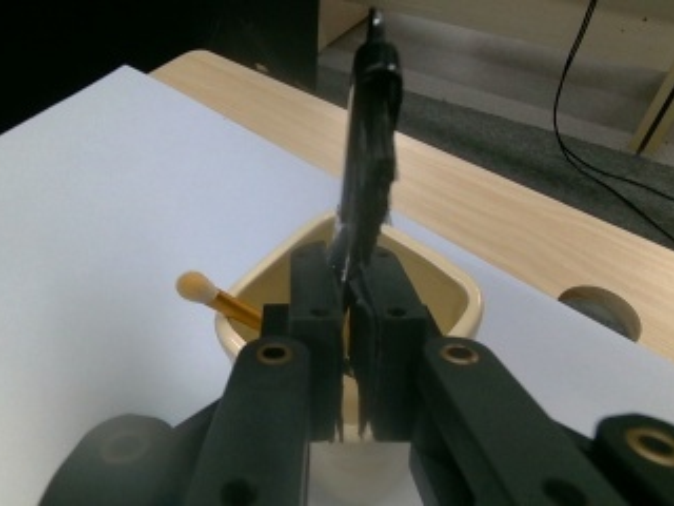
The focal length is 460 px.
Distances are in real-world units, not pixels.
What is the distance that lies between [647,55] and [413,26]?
0.932 m

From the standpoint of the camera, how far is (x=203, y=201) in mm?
370

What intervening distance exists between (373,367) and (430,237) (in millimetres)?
265

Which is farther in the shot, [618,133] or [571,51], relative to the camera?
[618,133]

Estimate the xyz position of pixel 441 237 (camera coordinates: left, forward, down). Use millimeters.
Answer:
(-74, 334, -11)

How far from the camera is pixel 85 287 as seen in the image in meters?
0.321

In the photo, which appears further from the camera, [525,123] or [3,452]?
[525,123]

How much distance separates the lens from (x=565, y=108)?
1464 millimetres

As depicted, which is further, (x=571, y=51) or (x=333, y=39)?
(x=333, y=39)

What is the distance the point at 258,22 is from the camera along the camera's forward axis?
3.551ft

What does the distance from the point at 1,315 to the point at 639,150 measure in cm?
151.0

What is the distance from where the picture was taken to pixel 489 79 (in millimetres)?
1585

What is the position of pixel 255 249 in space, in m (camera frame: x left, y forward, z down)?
(0.060, 0.335, -0.002)

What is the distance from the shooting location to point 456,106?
151.5 centimetres

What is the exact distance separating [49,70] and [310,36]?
0.742 m

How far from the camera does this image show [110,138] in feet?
1.420

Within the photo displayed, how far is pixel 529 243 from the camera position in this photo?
35.2 cm

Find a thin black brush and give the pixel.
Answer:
(367, 135)
